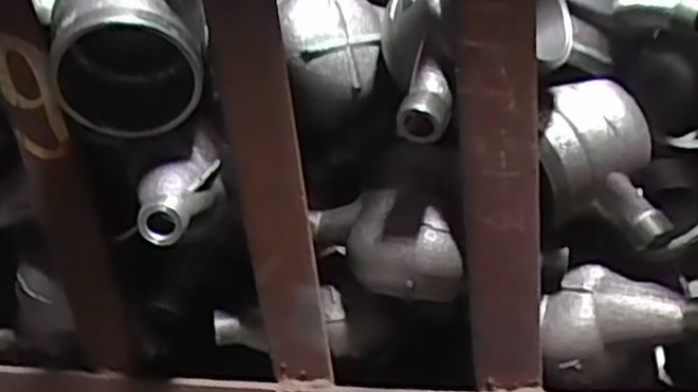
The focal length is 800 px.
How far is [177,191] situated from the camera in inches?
17.04

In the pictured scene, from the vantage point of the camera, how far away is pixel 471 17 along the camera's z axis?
0.396 m

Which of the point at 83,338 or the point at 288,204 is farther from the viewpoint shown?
the point at 83,338

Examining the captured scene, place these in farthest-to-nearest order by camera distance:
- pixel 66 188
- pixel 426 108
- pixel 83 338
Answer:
pixel 83 338, pixel 66 188, pixel 426 108

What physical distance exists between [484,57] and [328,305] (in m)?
0.196

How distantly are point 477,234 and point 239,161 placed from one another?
0.457 feet

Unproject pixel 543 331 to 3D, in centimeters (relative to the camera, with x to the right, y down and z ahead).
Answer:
(11.5, 8.0, 47.7)

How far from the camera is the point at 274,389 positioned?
521mm

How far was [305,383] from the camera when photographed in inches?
20.33

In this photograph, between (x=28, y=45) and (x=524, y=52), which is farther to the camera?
(x=28, y=45)

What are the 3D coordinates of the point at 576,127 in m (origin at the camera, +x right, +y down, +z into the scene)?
(0.127, -0.038, 0.449)

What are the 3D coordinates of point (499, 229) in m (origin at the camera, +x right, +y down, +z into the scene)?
(0.082, 0.018, 0.438)

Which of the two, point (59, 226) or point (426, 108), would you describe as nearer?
point (426, 108)

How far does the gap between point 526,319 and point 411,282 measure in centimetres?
7.2

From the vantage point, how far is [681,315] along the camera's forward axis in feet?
1.474

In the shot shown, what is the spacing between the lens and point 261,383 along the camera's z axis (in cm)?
52.4

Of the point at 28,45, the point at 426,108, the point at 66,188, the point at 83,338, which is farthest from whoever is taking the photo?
the point at 83,338

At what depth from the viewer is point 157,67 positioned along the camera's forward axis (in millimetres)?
439

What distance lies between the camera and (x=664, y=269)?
47.8 cm

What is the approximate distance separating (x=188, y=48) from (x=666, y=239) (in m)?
0.290

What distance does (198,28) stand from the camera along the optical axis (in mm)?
416

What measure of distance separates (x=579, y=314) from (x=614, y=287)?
2.6 centimetres

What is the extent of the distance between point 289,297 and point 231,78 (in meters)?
0.140
